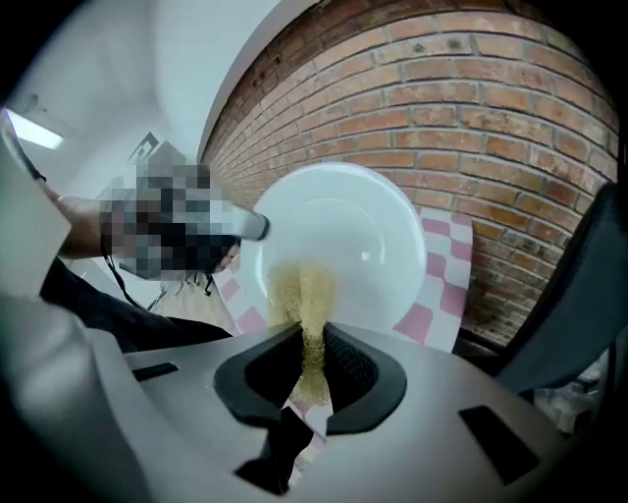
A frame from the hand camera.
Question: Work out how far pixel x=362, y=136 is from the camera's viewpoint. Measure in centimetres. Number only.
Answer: 38.7

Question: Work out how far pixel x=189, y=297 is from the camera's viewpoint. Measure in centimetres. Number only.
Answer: 179.7

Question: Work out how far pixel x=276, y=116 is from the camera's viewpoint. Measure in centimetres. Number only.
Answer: 52.7

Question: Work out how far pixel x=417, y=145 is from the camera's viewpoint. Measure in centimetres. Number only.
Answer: 30.2

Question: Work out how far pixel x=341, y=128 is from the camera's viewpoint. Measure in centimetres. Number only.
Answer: 40.9

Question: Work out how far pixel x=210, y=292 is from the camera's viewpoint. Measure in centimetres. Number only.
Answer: 169.6

